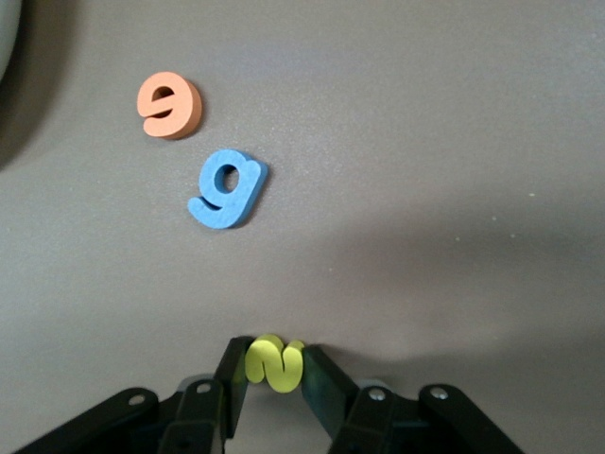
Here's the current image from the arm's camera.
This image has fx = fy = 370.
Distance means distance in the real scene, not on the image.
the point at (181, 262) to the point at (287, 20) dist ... 0.111 meters
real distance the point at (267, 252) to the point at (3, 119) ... 0.148 meters
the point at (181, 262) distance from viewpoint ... 0.163 meters
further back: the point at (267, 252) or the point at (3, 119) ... The point at (3, 119)
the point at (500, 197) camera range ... 0.134 meters
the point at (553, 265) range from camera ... 0.132 meters
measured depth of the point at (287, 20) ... 0.147 meters
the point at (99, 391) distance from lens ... 0.177 meters
